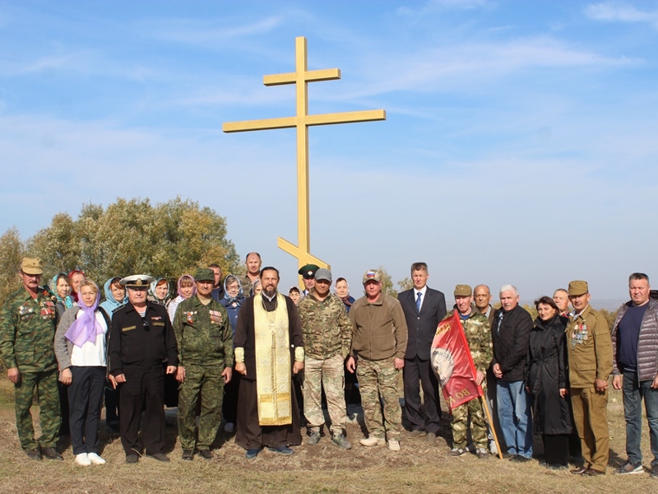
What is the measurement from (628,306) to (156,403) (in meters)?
5.41

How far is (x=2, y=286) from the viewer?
130 ft

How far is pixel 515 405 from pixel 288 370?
8.84ft

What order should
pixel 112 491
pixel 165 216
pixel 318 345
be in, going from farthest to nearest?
pixel 165 216
pixel 318 345
pixel 112 491

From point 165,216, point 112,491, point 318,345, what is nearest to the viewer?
point 112,491

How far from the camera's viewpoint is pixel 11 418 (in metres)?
10.3

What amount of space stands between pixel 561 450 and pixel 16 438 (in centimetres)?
663

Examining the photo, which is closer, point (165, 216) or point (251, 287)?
point (251, 287)

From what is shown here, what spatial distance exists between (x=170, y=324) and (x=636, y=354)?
5.14 metres

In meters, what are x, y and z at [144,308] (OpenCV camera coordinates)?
(-2.11, 0.70, 7.73)

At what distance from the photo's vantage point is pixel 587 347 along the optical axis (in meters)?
7.24

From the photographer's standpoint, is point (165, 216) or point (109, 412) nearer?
point (109, 412)

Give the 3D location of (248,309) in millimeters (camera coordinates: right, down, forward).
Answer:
(-963, 755, 8126)

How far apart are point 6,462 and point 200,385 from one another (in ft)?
7.46

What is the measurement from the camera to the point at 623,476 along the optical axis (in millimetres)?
7134

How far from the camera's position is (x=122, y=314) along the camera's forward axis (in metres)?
7.65

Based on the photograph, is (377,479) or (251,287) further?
(251,287)

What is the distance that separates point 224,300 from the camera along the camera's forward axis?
8926mm

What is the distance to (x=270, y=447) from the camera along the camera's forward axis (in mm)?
8077

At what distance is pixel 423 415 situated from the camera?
346 inches

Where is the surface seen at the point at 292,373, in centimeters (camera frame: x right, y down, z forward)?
(-45, 154, 824)

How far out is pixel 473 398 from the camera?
314 inches

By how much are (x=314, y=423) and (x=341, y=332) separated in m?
1.17
